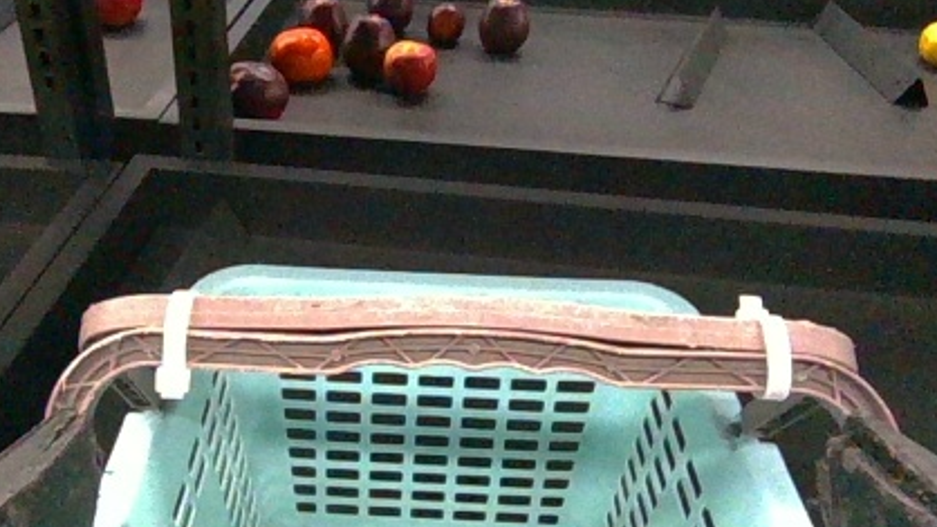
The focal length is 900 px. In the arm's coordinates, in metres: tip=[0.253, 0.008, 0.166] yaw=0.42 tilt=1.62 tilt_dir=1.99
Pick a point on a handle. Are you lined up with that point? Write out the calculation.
Handle: pixel (465, 335)
Where the gripper would land if lowered straight down: below the picture
Error right in the picture ≈ 0.024 m
Error up in the picture ≈ 0.166 m
Picture right, in the arm's axes = (cos(yaw), sin(yaw)) = (cos(0.42), sin(0.42)) = (0.913, 0.408)
Picture up, in the arm's axes = (-sin(yaw), cos(yaw)) = (-0.408, 0.913)
Move = error right * picture right + error up * picture up = 0.024 * (0.913, 0.408) + 0.166 * (-0.408, 0.913) = (-0.046, 0.161) m
Goal = tip + move = (0.253, 0.008) + (-0.046, 0.161) = (0.207, 0.169) m
Length of the move = sqrt((-0.046)^2 + 0.161^2) = 0.167 m
Lined up (within 0.02 m)? 0.167 >= 0.02, so no
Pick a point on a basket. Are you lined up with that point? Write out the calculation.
Basket: pixel (332, 308)
Where the gripper would land if lowered straight down: below the picture
Error right in the picture ≈ -0.020 m
Error up in the picture ≈ 0.176 m
Picture right, in the arm's axes = (cos(yaw), sin(yaw)) = (cos(0.42), sin(0.42)) = (0.913, 0.408)
Picture up, in the arm's axes = (-sin(yaw), cos(yaw)) = (-0.408, 0.913)
Move = error right * picture right + error up * picture up = -0.020 * (0.913, 0.408) + 0.176 * (-0.408, 0.913) = (-0.090, 0.153) m
Goal = tip + move = (0.253, 0.008) + (-0.090, 0.153) = (0.163, 0.161) m
Length of the move = sqrt((-0.090)^2 + 0.153^2) = 0.178 m
Lined up (within 0.02 m)? 0.178 >= 0.02, so no
